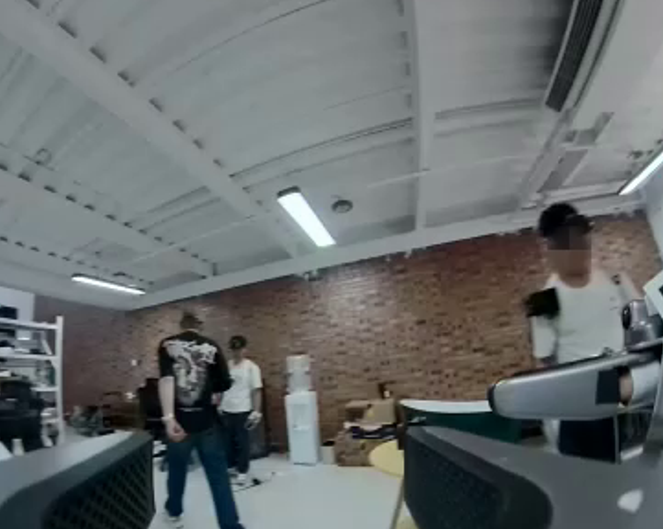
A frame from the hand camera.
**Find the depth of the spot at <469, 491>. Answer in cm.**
It's roughly 5.4 cm from the lens.

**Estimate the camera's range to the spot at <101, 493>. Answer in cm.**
Maybe 4.0 cm.

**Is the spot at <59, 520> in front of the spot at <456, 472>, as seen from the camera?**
Yes.

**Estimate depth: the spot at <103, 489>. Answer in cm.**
4.2 cm or so.

